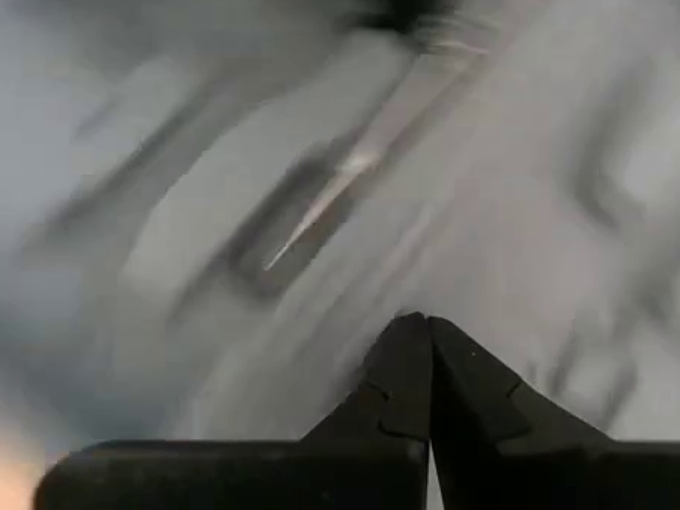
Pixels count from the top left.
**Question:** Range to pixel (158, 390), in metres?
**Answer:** approx. 0.105 metres

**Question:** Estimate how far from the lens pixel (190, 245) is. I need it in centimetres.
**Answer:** approx. 10.8 centimetres

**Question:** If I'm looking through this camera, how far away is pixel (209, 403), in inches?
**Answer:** approx. 4.2 inches

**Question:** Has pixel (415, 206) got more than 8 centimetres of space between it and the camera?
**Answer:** yep

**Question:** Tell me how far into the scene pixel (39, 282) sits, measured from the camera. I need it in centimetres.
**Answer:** approx. 11.0 centimetres

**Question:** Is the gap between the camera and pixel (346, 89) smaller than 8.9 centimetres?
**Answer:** nope

